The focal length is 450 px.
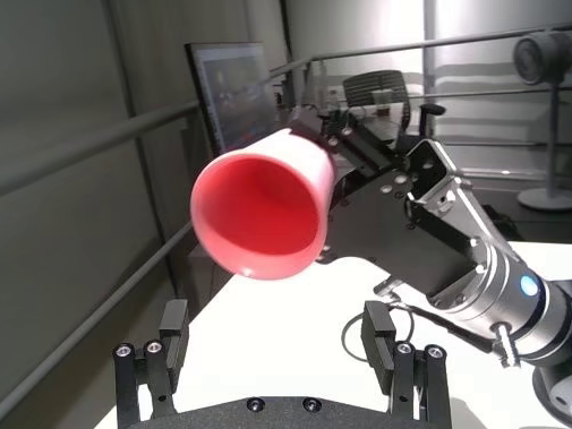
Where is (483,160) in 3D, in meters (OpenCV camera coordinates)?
(1.351, -0.377, 3.138)

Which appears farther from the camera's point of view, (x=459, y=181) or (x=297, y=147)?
(x=459, y=181)

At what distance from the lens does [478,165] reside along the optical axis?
3.17 m

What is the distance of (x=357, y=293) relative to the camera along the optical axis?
0.67 m

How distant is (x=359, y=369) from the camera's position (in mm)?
520

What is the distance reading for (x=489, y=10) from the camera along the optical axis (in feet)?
9.00

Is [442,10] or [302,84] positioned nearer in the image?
[442,10]

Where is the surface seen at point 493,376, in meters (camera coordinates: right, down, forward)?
(0.217, 0.170, 0.489)

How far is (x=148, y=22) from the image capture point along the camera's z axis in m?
1.47

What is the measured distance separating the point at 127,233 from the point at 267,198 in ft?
3.78

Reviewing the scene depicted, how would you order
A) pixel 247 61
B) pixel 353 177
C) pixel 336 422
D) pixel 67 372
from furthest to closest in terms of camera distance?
pixel 247 61 > pixel 67 372 > pixel 353 177 > pixel 336 422

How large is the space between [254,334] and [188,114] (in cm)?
89.6

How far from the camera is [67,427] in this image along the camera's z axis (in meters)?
1.10

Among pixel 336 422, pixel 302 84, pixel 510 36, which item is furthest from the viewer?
pixel 302 84

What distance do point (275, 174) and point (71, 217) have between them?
98.1 centimetres

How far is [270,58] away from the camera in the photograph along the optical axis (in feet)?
9.45

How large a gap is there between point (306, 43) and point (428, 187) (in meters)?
3.15

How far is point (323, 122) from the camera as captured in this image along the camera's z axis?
0.25m

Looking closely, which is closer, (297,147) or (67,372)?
(297,147)

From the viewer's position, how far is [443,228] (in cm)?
28.9

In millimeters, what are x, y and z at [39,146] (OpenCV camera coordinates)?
(-585, -160, 1001)

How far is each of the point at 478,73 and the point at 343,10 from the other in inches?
39.16

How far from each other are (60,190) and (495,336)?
1.03 metres
